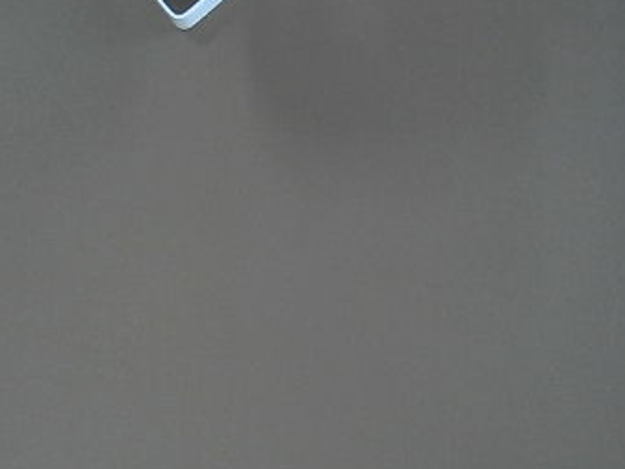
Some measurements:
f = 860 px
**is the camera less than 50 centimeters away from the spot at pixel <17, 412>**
yes

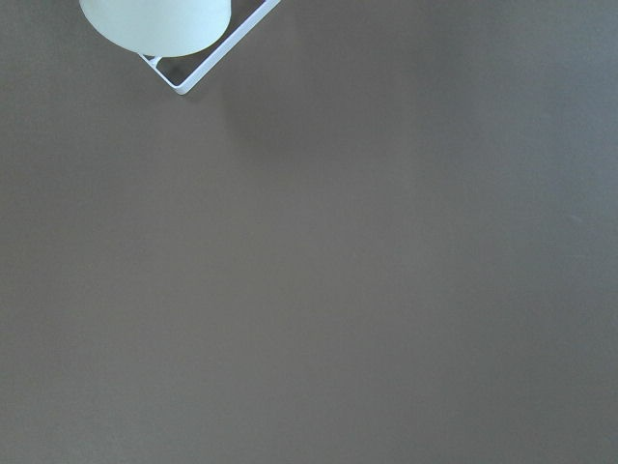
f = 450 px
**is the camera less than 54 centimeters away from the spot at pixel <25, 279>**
yes

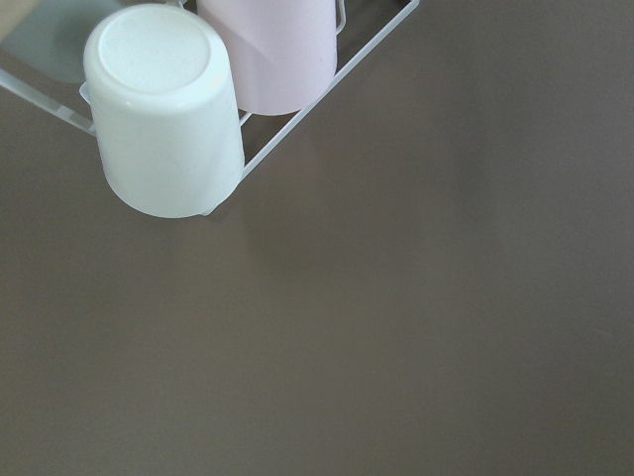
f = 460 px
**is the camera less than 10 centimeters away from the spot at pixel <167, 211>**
no

